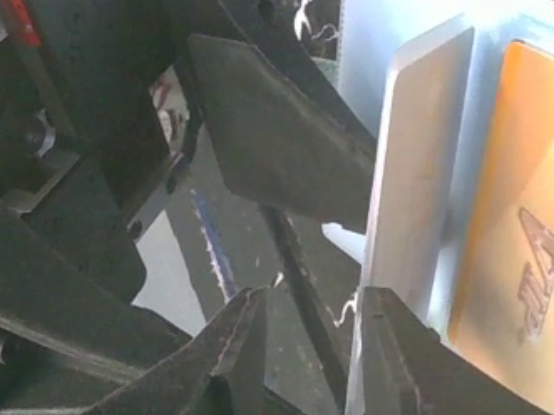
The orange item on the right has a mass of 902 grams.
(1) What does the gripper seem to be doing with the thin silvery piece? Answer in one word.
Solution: Grasping
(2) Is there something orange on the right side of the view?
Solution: Yes, there is an orange item with dark markings on the right.
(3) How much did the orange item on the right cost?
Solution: Can't tell from the photo.
(4) I'd like the distance from the camera to the spot near (415,183). Answer in centimetres. Roughly is fine.
Solution: Around 17 centimeters.
(5) How far away does the spot at (226,119) sit from the point where this was shot, in centimetres? Roughly is fine.
Solution: Around 21 centimeters.
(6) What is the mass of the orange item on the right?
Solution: The orange item has a mass of 902 grams.
